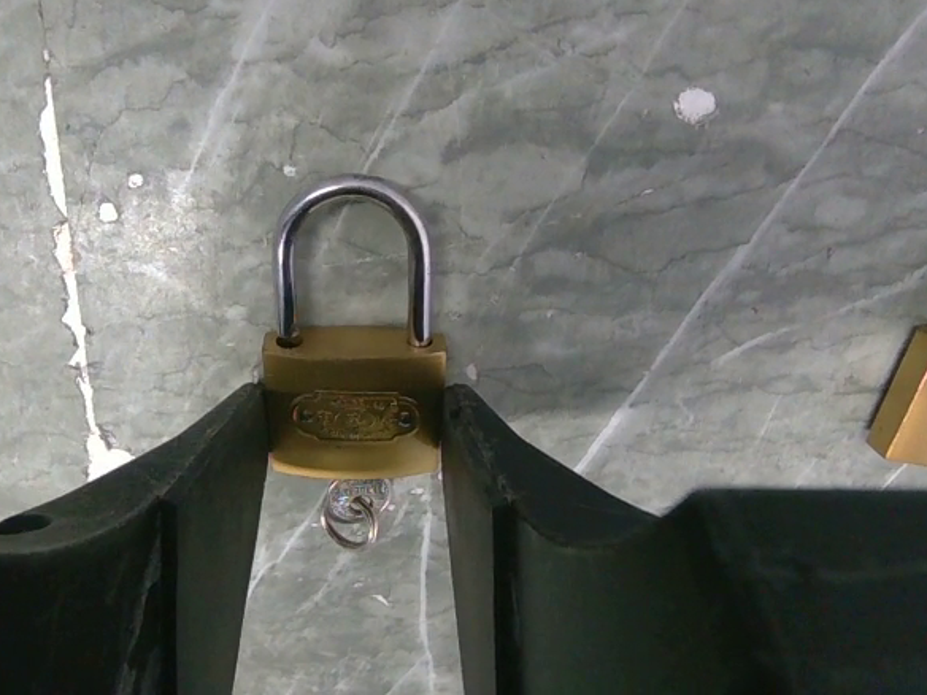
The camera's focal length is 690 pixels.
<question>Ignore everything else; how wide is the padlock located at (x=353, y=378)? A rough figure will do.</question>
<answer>approximately 3 cm</answer>
